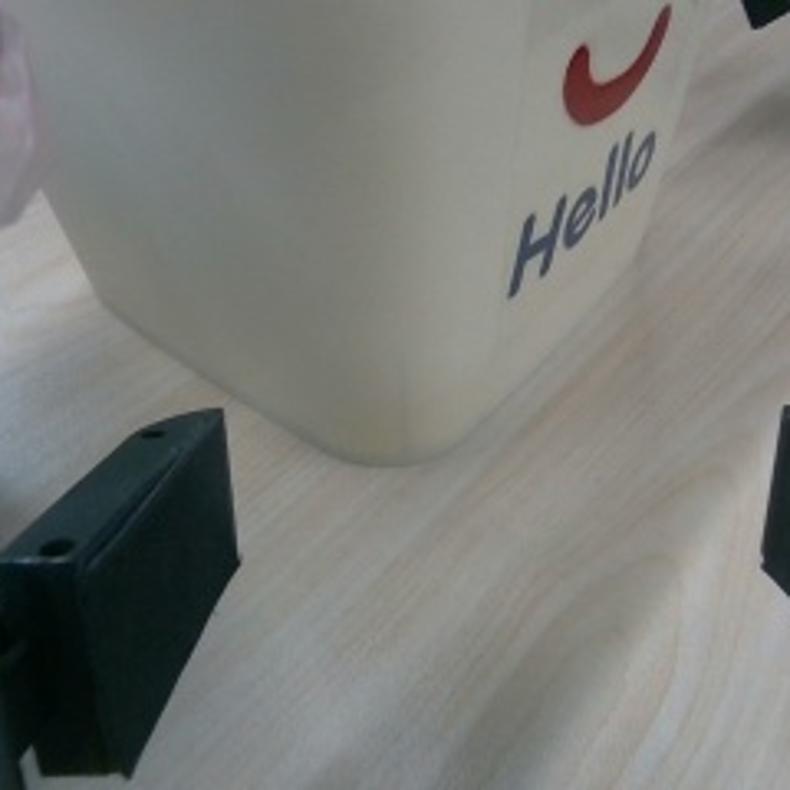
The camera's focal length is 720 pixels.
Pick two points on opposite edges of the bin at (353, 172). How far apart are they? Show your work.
Real size ≈ 16.4 cm
Edge pixels: (67, 232), (640, 232)
Apparent size = 640 − 67 = 573 px
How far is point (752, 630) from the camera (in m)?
0.149
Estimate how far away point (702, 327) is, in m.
0.214
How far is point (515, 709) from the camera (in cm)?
13.8
